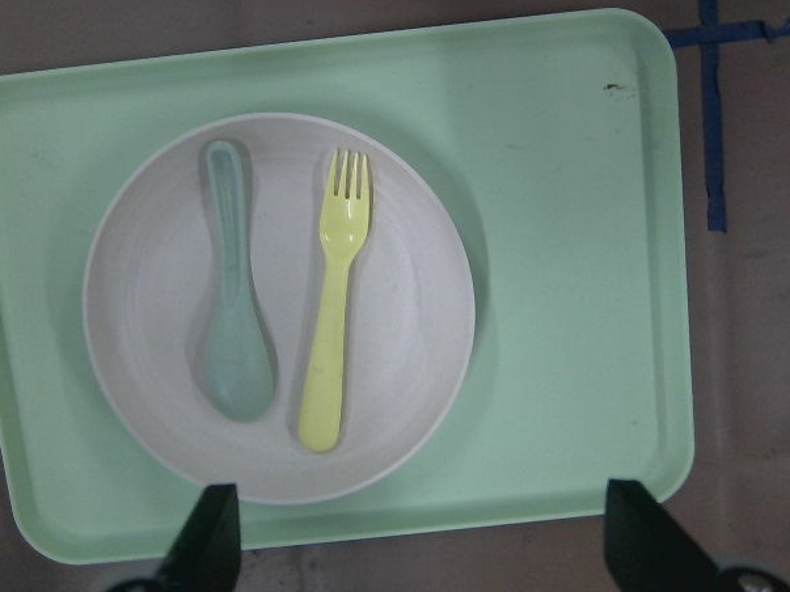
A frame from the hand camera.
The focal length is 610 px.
<question>how much sideways and how much vertical for the gripper to target the fork located at 346,206
A. 1.1 in right, then 3.1 in up
B. 1.1 in left, then 3.1 in down
C. 1.1 in right, then 3.1 in down
D. 1.1 in left, then 3.1 in up</question>
<answer>D</answer>
<question>How far across, left or right, is the tray located at 537,123 from the jaws?
A. 2.9 in right
B. 2.9 in left</question>
<answer>A</answer>
<question>What is the depth value of the tray located at 537,123?
A. 8.7 in
B. 12.7 in
C. 5.9 in
D. 4.0 in</question>
<answer>B</answer>
<question>Robot, how far forward along the gripper's axis is the grey-green spoon located at 237,366 from your fingertips?
A. 11.8 in
B. 36.3 in
C. 6.7 in
D. 20.7 in</question>
<answer>C</answer>
